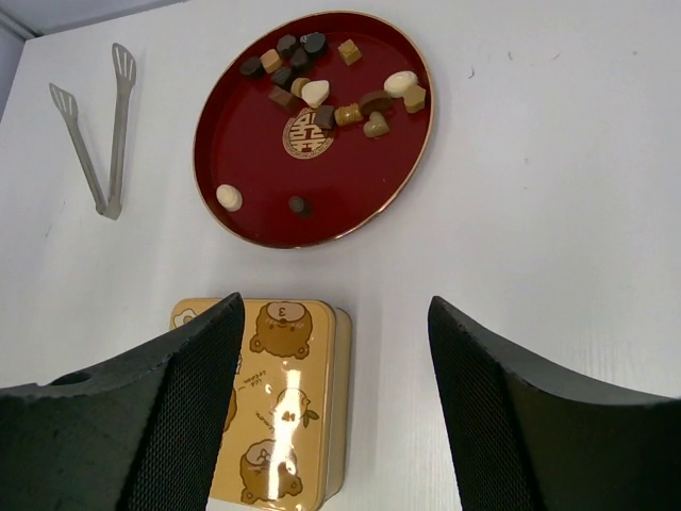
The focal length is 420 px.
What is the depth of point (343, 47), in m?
0.495
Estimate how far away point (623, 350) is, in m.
0.344
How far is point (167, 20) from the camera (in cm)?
64.7
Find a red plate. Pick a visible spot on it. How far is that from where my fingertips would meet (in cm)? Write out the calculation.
Where the fingertips would meet: pixel (334, 305), depth ≈ 14.9 cm
Red plate: pixel (351, 175), depth ≈ 46.5 cm
Forward = object depth - fingertip depth = 46.5 - 14.9 = 31.6 cm
Right of the fingertips ≈ 1.3 cm
Down from the fingertips ≈ -10.7 cm
Straight-line distance = sqrt(forward^2 + right^2 + down^2) = sqrt(31.6^2 + 1.3^2 + (-10.7)^2) = 33.4 cm
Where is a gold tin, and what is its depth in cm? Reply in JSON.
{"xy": [282, 457], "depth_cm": 35.6}
